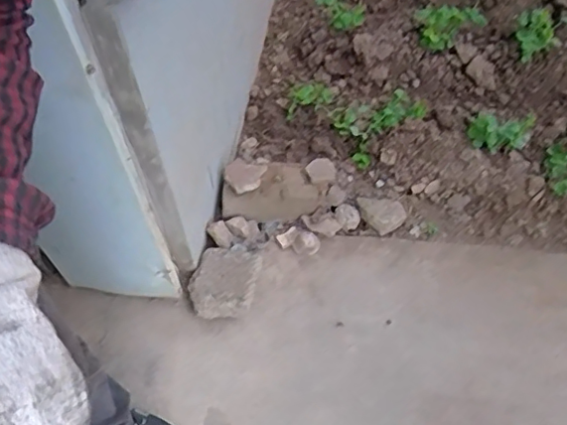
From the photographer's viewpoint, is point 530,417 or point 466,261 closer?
point 530,417

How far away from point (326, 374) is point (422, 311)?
0.32 metres

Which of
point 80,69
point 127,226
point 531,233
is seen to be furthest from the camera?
point 531,233

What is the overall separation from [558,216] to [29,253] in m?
1.75

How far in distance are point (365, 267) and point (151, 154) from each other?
763mm

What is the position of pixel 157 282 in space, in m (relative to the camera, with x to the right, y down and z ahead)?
(-0.288, 0.160, 1.297)

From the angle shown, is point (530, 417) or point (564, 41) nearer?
point (530, 417)

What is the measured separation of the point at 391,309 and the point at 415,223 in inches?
11.57

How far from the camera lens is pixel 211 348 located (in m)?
1.38

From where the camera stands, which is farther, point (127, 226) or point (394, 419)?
point (394, 419)

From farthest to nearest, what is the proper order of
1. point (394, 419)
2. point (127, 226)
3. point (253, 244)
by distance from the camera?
point (253, 244), point (394, 419), point (127, 226)

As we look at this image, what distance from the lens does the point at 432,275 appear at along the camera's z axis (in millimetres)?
1548

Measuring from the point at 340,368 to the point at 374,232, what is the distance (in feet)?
1.33

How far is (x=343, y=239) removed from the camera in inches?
64.05

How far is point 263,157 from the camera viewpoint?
1.81 m

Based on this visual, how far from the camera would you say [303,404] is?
1.36 meters

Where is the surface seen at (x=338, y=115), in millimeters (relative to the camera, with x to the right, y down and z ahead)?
(167, -295, 1768)

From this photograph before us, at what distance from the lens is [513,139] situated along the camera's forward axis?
1.74 metres

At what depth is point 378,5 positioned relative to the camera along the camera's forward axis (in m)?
2.17

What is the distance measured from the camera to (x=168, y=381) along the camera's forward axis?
1.32 m

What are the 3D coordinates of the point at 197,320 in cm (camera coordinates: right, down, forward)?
(-21.3, 26.6, 140.1)

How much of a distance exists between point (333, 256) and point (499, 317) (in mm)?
471

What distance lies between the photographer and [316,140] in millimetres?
1760
